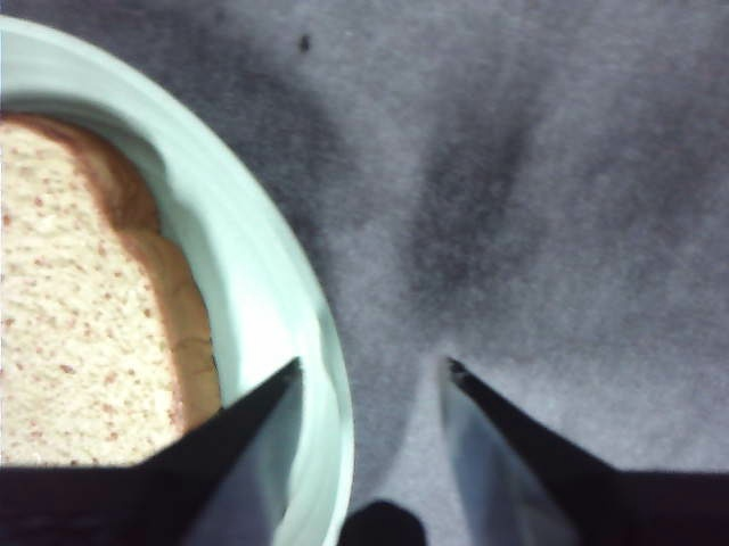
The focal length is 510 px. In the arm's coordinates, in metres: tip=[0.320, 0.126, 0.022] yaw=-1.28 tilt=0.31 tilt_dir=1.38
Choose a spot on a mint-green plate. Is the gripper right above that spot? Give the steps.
Mint-green plate: pixel (252, 270)
Where the gripper would land: (383, 355)
Offset right in the image ≈ -0.036 m
Offset up in the image ≈ 0.023 m
Image right, in the arm's axes = (cos(yaw), sin(yaw)) = (cos(-1.28), sin(-1.28)) = (0.287, -0.958)
Image up, in the arm's axes = (-sin(yaw), cos(yaw)) = (0.958, 0.287)
Move = offset right × image right + offset up × image up = -0.036 × (0.287, -0.958) + 0.023 × (0.958, 0.287) = (0.012, 0.041) m
Target = tip + move = (0.320, 0.126) + (0.012, 0.041) = (0.332, 0.167) m
Distance to move = √(0.012² + 0.041²) = 0.043 m
Lined up (within 0.02 m)? 0.043 ≥ 0.02, so no
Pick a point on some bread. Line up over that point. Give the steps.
Bread: pixel (107, 378)
Where the gripper would land: (383, 355)
Offset right in the image ≈ -0.072 m
Offset up in the image ≈ -0.007 m
Image right, in the arm's axes = (cos(yaw), sin(yaw)) = (cos(-1.28), sin(-1.28)) = (0.287, -0.958)
Image up, in the arm's axes = (-sin(yaw), cos(yaw)) = (0.958, 0.287)
Move = offset right × image right + offset up × image up = -0.072 × (0.287, -0.958) + (-0.007) × (0.958, 0.287) = (-0.027, 0.067) m
Target = tip + move = (0.320, 0.126) + (-0.027, 0.067) = (0.293, 0.193) m
Distance to move = √((-0.027)² + 0.067²) = 0.072 m
Lined up before the move (within 0.02 m)? 0.072 ≥ 0.02, so no
